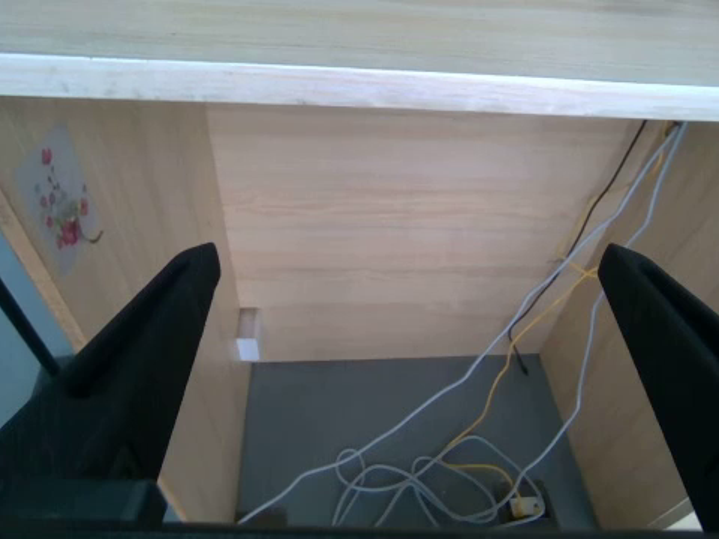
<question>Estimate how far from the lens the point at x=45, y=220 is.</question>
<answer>approx. 31.1 cm</answer>
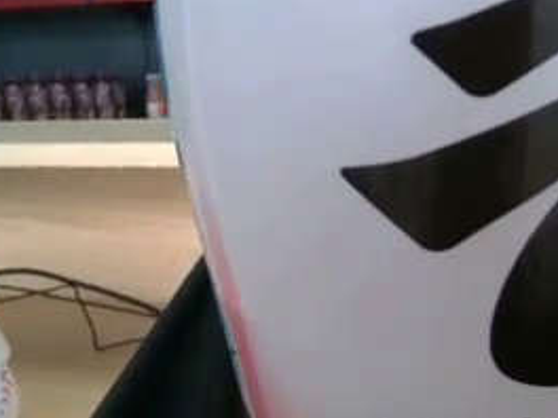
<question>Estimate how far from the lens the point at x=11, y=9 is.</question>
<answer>approx. 184.2 cm</answer>
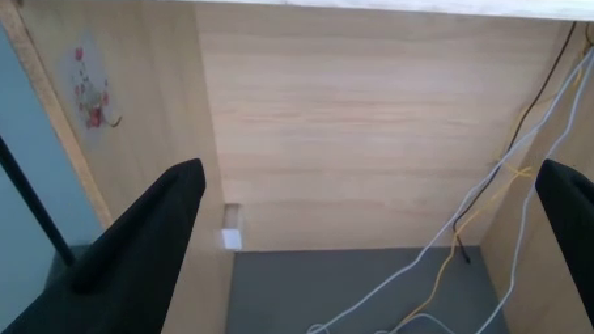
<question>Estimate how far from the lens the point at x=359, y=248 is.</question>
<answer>approx. 118.7 cm</answer>
